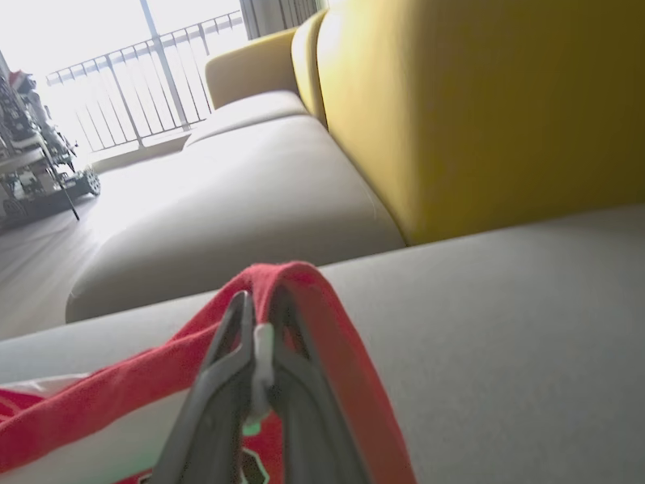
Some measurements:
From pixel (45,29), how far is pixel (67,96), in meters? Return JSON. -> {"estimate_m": 0.545}
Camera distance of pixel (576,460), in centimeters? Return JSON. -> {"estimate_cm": 21.4}
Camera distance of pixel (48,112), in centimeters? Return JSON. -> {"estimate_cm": 242.7}
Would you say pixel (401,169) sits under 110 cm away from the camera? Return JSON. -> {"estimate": true}
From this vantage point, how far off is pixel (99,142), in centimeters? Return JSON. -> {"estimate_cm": 335.8}
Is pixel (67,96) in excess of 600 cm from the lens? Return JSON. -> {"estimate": false}
